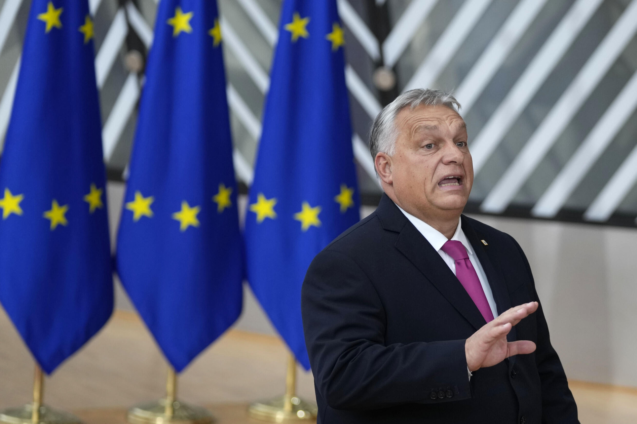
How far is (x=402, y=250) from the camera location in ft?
10.6

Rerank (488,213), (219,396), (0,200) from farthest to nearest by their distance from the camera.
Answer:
(488,213) → (219,396) → (0,200)

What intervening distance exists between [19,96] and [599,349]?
5185 millimetres

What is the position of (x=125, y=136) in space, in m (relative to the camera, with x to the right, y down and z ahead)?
(-1.88, -0.74, 14.08)

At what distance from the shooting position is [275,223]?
26.0ft

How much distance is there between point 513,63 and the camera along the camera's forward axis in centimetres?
1125

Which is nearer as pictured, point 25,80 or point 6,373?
point 25,80

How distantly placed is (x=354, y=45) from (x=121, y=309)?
3593 mm

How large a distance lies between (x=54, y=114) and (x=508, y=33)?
16.4 feet

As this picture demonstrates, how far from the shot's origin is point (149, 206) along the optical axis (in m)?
7.66

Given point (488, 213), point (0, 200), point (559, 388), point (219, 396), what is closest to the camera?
point (559, 388)

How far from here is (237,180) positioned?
13.0m

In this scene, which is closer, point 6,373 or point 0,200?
point 0,200

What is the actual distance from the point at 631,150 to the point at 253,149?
3909 millimetres

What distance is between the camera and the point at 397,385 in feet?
9.25

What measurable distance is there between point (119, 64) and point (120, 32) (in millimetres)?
318

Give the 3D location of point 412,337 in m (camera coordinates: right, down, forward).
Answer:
(0.20, 0.27, 3.10)

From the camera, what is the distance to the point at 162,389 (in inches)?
371

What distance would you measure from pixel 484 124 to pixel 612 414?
3.15 metres

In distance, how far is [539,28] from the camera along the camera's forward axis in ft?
36.1

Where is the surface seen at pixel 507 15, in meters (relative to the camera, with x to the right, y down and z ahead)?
(1.47, -1.53, 11.22)

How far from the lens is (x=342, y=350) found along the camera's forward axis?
2893 millimetres

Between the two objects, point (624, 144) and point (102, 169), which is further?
point (624, 144)
